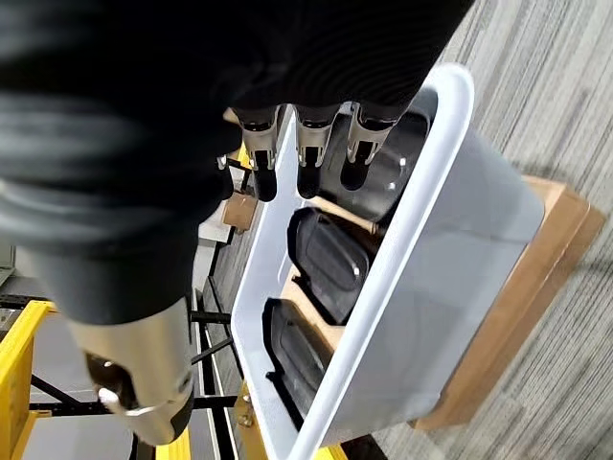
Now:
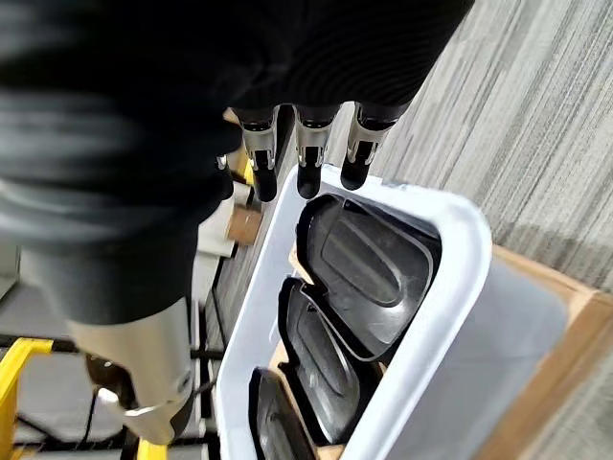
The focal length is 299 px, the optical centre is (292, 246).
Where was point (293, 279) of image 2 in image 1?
[301, 210]
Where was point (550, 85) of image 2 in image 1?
[523, 36]
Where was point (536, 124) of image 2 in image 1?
[513, 72]
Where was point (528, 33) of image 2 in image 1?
out of view
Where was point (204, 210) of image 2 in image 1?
on the gripper
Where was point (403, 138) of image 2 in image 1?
hidden
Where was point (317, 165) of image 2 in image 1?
on the gripper
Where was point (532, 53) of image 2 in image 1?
[506, 11]
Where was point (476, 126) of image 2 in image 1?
hidden
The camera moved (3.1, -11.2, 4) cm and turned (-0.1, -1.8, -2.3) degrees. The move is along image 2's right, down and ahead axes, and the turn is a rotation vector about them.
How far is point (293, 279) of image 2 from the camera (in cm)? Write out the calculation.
In image 1: (301, 210)
Lens distortion: small
Corrected for the turn = (301, 210) rotated by (0.1, 1.8, 2.3) degrees = (312, 210)
Parallax in y = 210 − 279 = -69 px
Pixels from centre = 210 − 246 = -36 px
Depth = (focal length × move down − pixels from centre × move ahead) / parallax = (299 × (-11.2) − (-36) × 4) / (-69) = (-3348.8 − (-144)) / (-69) = -3204.8 / (-69) = 46.4 cm
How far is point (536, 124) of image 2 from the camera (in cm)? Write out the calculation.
In image 1: (513, 72)
Lens distortion: small
Corrected for the turn = (513, 72) rotated by (0.1, 1.8, 2.3) degrees = (535, 76)
Parallax in y = 76 − 124 = -48 px
Pixels from centre = 76 − 246 = -170 px
Depth = (focal length × move down − pixels from centre × move ahead) / parallax = (299 × (-11.2) − (-170) × 4) / (-48) = (-3348.8 − (-680)) / (-48) = -2668.8 / (-48) = 55.6 cm
